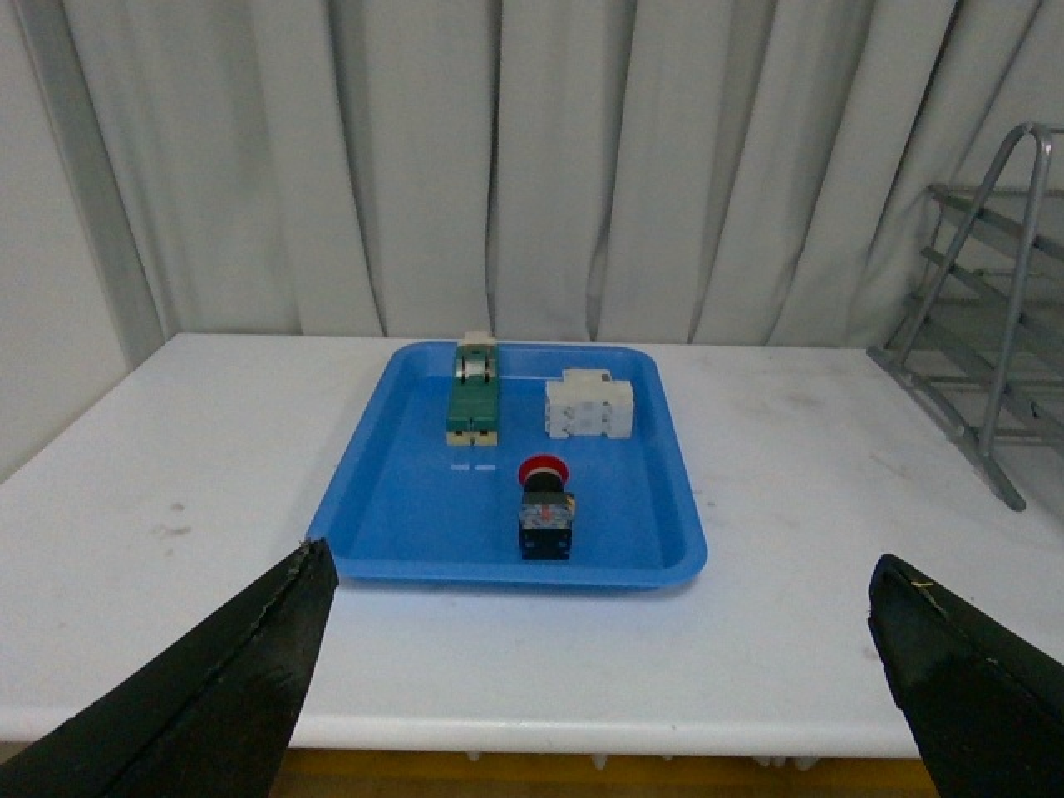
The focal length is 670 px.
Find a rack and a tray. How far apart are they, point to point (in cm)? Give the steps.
Rack: at (1006, 315), depth ≈ 52.5 cm
Tray: at (419, 507), depth ≈ 51.6 cm
Difference across the image ≈ 49.0 cm
Depth difference = 52.5 - 51.6 = 0.9 cm
Straight-line distance = sqrt(difference across the image^2 + depth difference^2) = sqrt(49.0^2 + 0.9^2) = 49.0 cm
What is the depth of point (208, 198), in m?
0.672
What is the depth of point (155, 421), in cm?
61.4
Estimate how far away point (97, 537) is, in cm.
48.2
